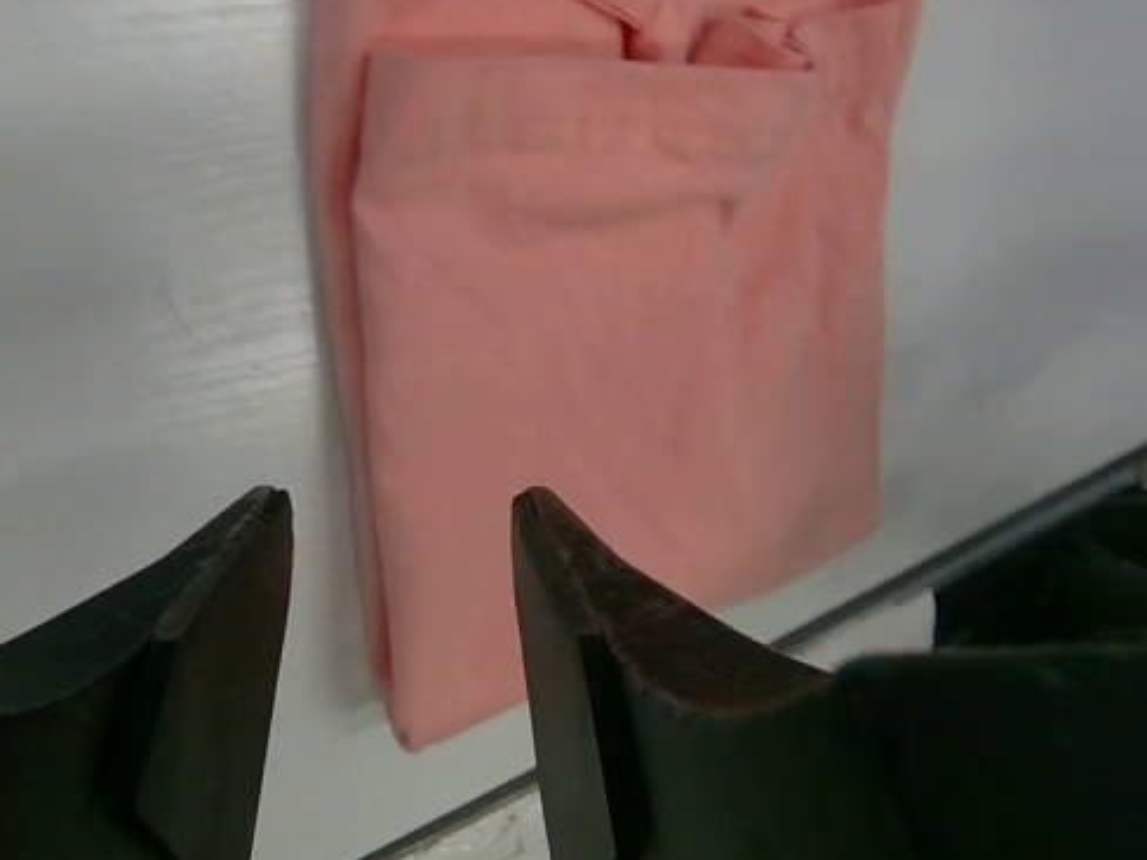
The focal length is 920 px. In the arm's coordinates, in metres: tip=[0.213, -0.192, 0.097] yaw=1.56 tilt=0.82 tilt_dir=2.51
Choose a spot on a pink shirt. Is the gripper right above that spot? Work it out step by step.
Pink shirt: pixel (612, 41)
Spot straight below the gripper: (217, 383)
Error right in the image ≈ 0.110 m
Error up in the image ≈ 0.083 m
Image right, in the arm's axes = (cos(yaw), sin(yaw)) = (cos(1.56), sin(1.56)) = (0.011, 1.000)
Image up, in the arm's axes = (-sin(yaw), cos(yaw)) = (-1.000, 0.011)
Move = error right × image right + error up × image up = 0.110 × (0.011, 1.000) + 0.083 × (-1.000, 0.011) = (-0.082, 0.111) m
Goal = tip + move = (0.213, -0.192) + (-0.082, 0.111) = (0.131, -0.081) m
Distance to move = √((-0.082)² + 0.111²) = 0.138 m
Lined up (within 0.02 m)? 0.138 ≥ 0.02, so no
